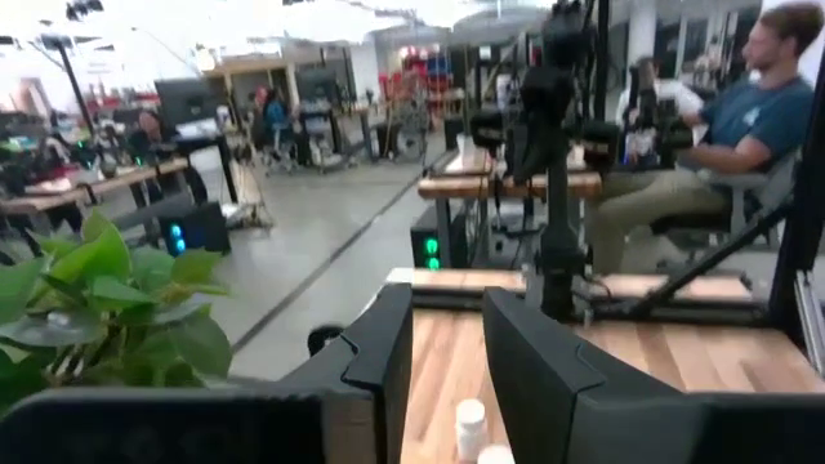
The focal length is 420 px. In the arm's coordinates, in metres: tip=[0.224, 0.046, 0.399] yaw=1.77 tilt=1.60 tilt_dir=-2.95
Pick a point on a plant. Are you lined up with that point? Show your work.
Plant: at (107, 324)
Where the gripper would land if lowered vertically: below the image
Offset right in the image: about -0.161 m
Offset up in the image: about 0.075 m
Image right, in the arm's axes = (cos(yaw), sin(yaw)) = (cos(1.77), sin(1.77)) = (-0.198, 0.980)
Image up, in the arm's axes = (-sin(yaw), cos(yaw)) = (-0.980, -0.198)
Move = offset right * image right + offset up * image up = -0.161 * (-0.198, 0.980) + 0.075 * (-0.980, -0.198) = (-0.042, -0.173) m
New position = tip + move = (0.224, 0.046) + (-0.042, -0.173) = (0.182, -0.127) m
Distance to move = sqrt((-0.042)^2 + (-0.173)^2) = 0.178 m
Lined up (within 0.02 m)? 0.178 >= 0.02, so no
